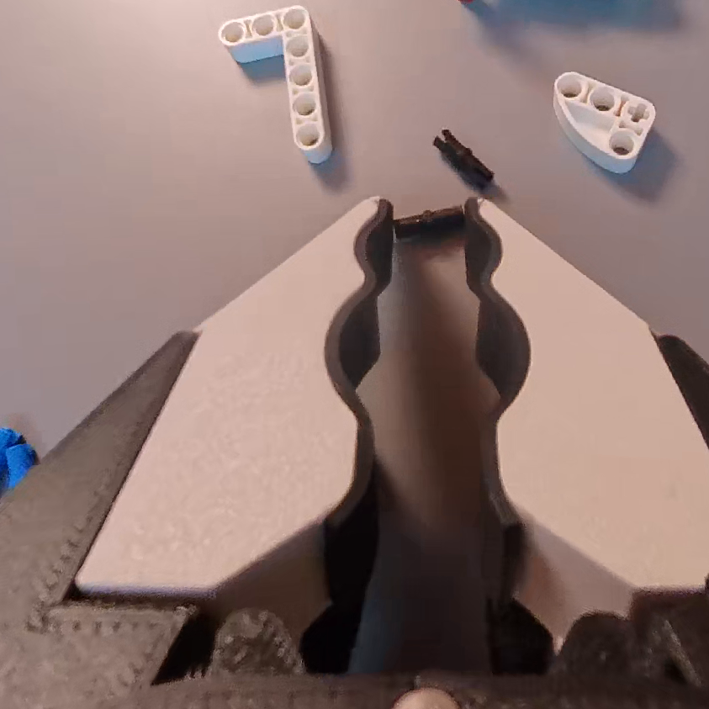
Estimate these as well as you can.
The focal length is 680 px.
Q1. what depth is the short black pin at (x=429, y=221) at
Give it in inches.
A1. ~5.9 in.

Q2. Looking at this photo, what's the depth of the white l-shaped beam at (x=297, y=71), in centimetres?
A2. ~16.1 cm.

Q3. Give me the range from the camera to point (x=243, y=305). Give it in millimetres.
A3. ~103 mm.

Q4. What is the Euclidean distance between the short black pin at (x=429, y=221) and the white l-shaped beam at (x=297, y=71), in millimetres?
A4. ~51 mm.

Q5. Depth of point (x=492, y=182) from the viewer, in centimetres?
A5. ~15.1 cm.

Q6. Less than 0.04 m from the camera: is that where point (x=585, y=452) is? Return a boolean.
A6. False

